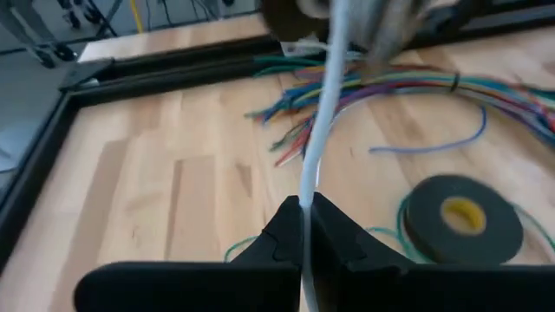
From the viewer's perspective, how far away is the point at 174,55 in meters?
0.392

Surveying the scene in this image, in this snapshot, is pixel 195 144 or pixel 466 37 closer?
pixel 195 144

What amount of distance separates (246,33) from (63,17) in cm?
269.2

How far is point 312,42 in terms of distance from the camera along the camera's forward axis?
0.357 meters

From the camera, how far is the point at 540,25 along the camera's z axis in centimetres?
37.4

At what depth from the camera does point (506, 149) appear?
0.264 m

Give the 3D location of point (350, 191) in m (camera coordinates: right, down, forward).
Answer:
(0.064, 0.029, 0.252)

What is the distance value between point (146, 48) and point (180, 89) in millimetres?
146

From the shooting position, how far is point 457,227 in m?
0.210

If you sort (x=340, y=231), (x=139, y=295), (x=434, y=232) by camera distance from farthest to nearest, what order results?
(x=434, y=232), (x=340, y=231), (x=139, y=295)

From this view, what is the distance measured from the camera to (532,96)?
0.267 m

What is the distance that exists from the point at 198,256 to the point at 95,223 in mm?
109

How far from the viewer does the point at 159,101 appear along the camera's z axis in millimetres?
360

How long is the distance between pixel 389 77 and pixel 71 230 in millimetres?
360

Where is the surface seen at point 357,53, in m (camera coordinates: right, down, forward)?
(0.099, -0.135, 0.357)

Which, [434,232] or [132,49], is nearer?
[434,232]

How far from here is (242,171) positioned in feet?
0.911

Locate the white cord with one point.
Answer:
(323,113)
